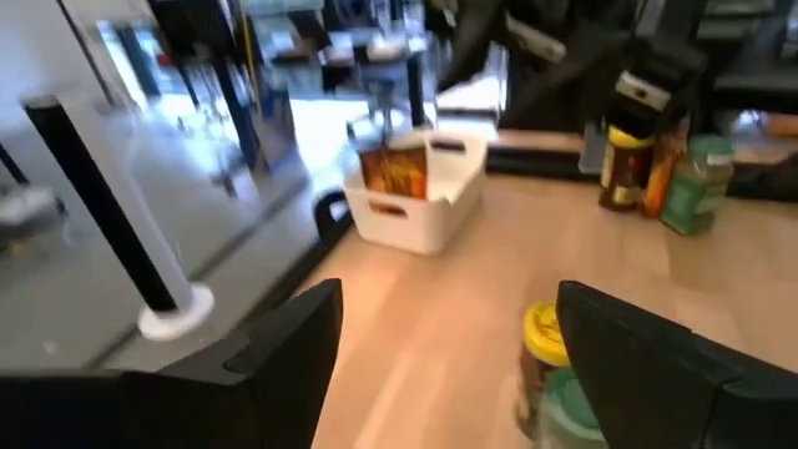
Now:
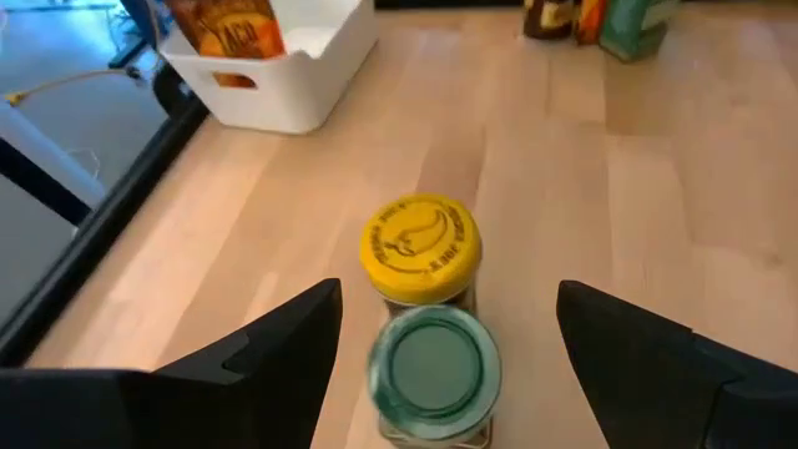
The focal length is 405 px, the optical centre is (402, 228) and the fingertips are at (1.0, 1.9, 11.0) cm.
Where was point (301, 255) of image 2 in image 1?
[431, 341]
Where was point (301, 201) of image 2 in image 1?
[428, 303]
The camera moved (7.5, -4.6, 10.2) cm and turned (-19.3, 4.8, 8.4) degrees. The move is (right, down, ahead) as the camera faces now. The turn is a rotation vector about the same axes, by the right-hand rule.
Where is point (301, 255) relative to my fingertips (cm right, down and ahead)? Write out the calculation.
Match in image 1: (431, 341)
Lens distortion: small
Corrected for the turn = (431, 341) rotated by (19.3, -4.8, -8.4) degrees = (402, 199)
Shift in x = 402 − 301 = 101 px
Pixels from centre = 402 − 402 = 0 px
Depth = (focal length × move right − pixels from centre × move ahead) / shift = (405 × 7.5 − 0 × 10.2) / 101 = (3037.5 − 0) / 101 = 3037.5 / 101 = 30.1 cm
Right of the camera = (x − centre x) × depth / focal length = (301 − 402) × 30.1 / 405 = -7.5 cm
Down from the camera = (y − centre y) × depth / focal length = (255 − 228) × 30.1 / 405 = 2.0 cm
From the fingertips = (right, down, depth) − fingertips = (-7.5, 2.0, 30.1) − (1.0, 1.9, 11.0) = (-8.5, 0.1, 19.1) cm
If I closed now, would that point be between the fingertips? no
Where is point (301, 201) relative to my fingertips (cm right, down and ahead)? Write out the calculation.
Match in image 1: (428, 303)
Lens distortion: small
Corrected for the turn = (428, 303) rotated by (19.3, -4.8, -8.4) degrees = (394, 164)
Shift in x = 394 − 301 = 93 px
Pixels from centre = 394 − 402 = -8 px
Depth = (focal length × move right − pixels from centre × move ahead) / shift = (405 × 7.5 − (-8) × 10.2) / 93 = (3037.5 − (-81.6)) / 93 = 3119.1 / 93 = 33.5 cm
Right of the camera = (x − centre x) × depth / focal length = (301 − 402) × 33.5 / 405 = -8.4 cm
Down from the camera = (y − centre y) × depth / focal length = (201 − 228) × 33.5 / 405 = -2.2 cm
From the fingertips = (right, down, depth) − fingertips = (-8.4, -2.2, 33.5) − (1.0, 1.9, 11.0) = (-9.4, -4.1, 22.5) cm
If I closed now, would that point be between the fingertips? no
